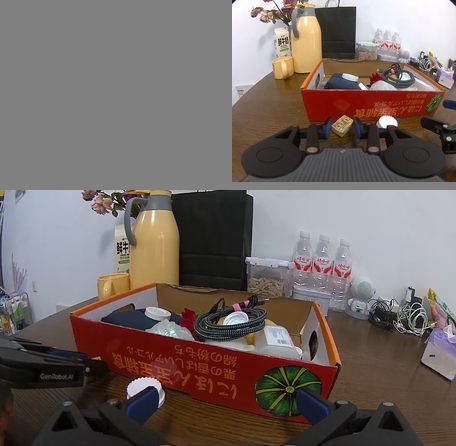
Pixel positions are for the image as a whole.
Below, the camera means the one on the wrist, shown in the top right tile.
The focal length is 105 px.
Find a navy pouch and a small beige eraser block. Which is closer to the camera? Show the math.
Navy pouch: at (342, 84), depth ≈ 21.6 cm
Small beige eraser block: at (342, 125), depth ≈ 15.4 cm
Depths: 15.4 < 21.6
Closer to the camera: small beige eraser block
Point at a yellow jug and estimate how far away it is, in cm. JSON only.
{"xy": [306, 42], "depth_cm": 36.3}
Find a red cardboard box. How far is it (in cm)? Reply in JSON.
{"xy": [330, 103], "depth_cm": 16.6}
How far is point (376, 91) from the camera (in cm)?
15.6
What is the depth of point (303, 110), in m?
0.22
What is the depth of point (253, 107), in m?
0.21
